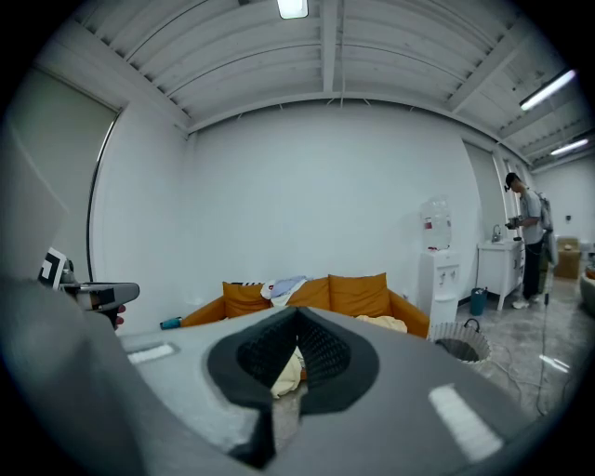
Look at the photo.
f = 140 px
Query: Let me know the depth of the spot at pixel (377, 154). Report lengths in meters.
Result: Around 1.270 meters.
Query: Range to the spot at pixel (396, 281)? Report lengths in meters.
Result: Close to 1.234 meters.
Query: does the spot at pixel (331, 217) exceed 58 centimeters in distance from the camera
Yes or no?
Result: Yes.
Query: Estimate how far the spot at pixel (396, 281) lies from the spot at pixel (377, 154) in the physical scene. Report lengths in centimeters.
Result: About 135.1 centimeters apart.
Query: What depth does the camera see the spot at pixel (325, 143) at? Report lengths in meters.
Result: Estimated at 1.341 meters.
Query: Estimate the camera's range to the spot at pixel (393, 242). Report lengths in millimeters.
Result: Roughly 1248 millimeters.
